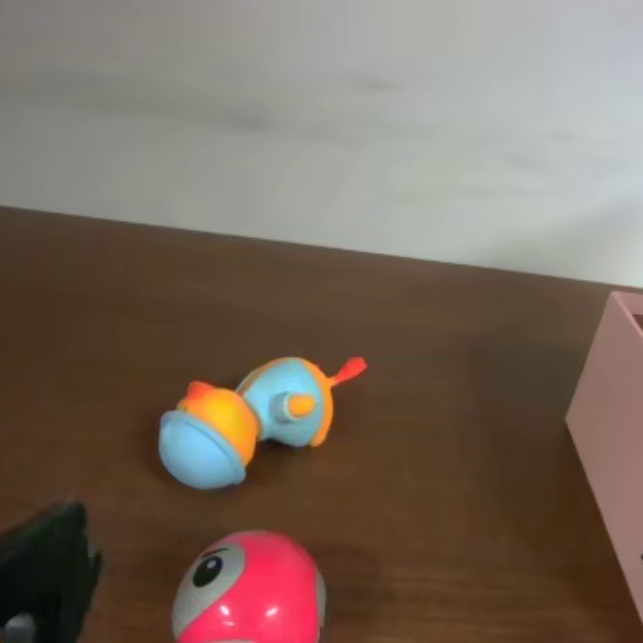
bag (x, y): no bag visible
the red ball toy at [252, 586] lateral offset from the gripper axis: 4.5 cm left
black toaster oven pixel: no black toaster oven in this image
